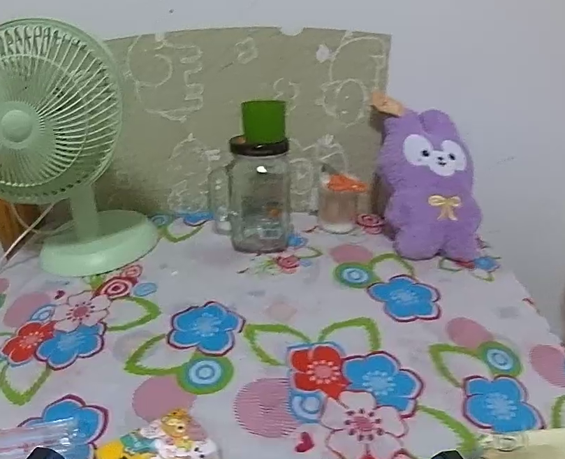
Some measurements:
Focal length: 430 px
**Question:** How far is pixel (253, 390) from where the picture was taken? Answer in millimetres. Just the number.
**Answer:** 329

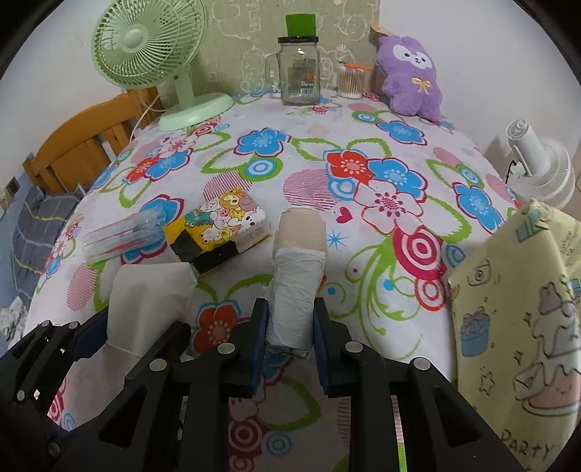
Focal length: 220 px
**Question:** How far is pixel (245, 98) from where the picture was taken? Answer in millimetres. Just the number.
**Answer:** 408

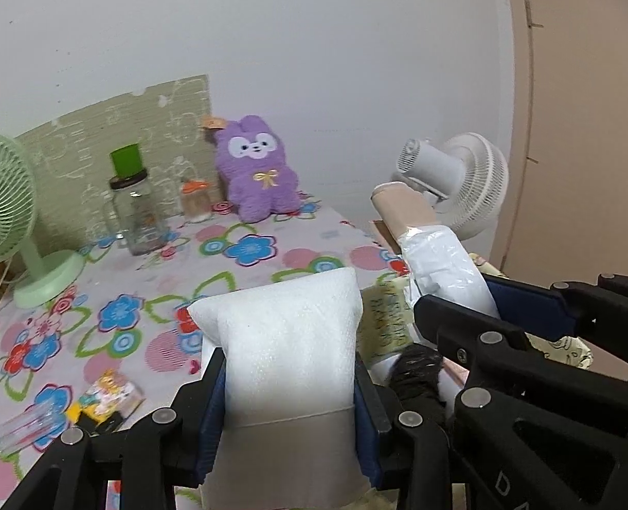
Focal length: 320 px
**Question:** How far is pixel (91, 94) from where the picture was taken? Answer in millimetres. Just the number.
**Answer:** 433

